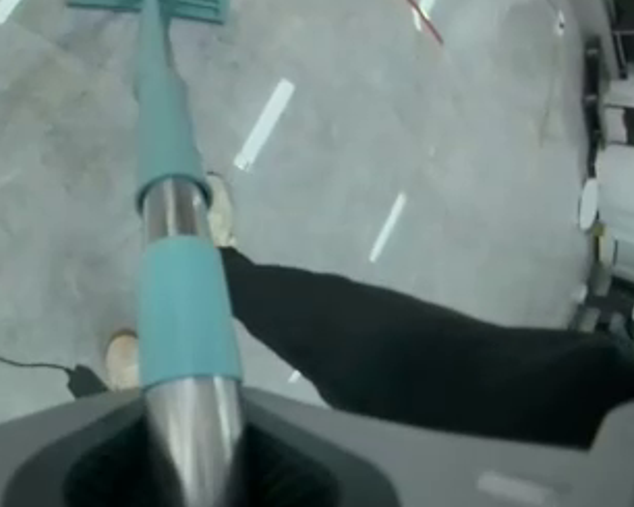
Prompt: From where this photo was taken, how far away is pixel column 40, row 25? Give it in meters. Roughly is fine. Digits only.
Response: 0.33

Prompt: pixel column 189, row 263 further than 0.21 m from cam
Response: no

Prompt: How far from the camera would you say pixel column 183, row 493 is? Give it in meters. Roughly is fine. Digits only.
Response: 0.07

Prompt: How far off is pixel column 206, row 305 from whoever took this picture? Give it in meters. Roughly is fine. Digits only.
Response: 0.09

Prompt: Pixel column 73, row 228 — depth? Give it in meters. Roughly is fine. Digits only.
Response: 0.47

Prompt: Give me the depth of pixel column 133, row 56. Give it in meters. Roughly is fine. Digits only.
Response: 0.46

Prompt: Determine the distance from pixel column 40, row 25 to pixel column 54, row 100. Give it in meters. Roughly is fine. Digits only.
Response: 0.16

